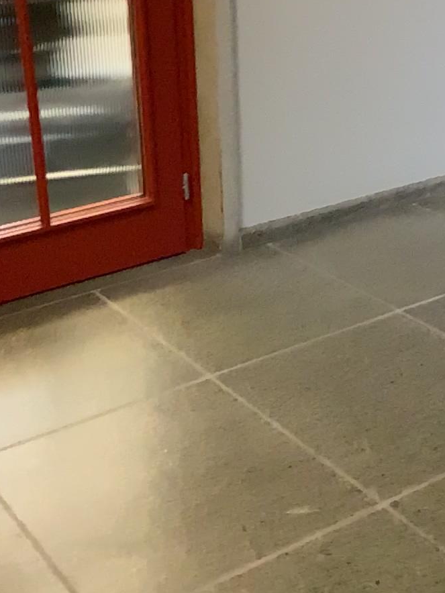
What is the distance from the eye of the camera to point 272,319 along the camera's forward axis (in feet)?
10.4

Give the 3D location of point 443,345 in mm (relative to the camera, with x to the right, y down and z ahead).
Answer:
(612, 132, 2999)

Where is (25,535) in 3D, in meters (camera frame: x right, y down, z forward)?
(-0.41, 0.50, 2.28)

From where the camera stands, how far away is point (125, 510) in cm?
235

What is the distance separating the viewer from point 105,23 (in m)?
4.57

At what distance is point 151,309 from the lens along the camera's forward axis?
3.24m

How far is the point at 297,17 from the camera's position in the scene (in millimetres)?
3520

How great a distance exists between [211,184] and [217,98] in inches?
11.5

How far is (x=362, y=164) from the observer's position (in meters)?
3.91

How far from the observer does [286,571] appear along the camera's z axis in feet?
7.07

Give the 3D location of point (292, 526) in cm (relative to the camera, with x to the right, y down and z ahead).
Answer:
(15, 48, 229)

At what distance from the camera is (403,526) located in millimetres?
2275

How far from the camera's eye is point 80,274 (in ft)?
11.3
